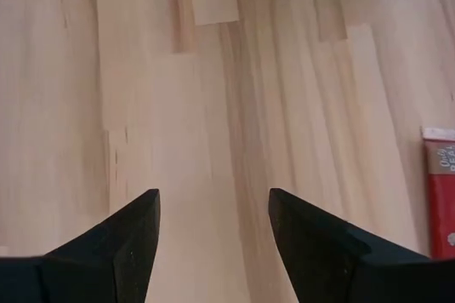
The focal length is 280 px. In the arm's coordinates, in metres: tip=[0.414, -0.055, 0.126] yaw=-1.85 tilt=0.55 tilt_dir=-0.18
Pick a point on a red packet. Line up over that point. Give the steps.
Red packet: at (444, 140)
Where the gripper would land: (213, 201)
Offset right in the image ≈ 0.194 m
Offset up in the image ≈ 0.050 m
Image right, in the arm's axes = (cos(yaw), sin(yaw)) = (cos(-1.85), sin(-1.85)) = (-0.276, -0.961)
Image up, in the arm's axes = (-sin(yaw), cos(yaw)) = (0.961, -0.276)
Move = offset right × image right + offset up × image up = 0.194 × (-0.276, -0.961) + 0.050 × (0.961, -0.276) = (-0.005, -0.200) m
Target = tip + move = (0.414, -0.055) + (-0.005, -0.200) = (0.409, -0.255) m
Length of the move = √((-0.005)² + (-0.200)²) = 0.200 m
Lined up before moving (within 0.02 m)? 0.200 ≥ 0.02, so no
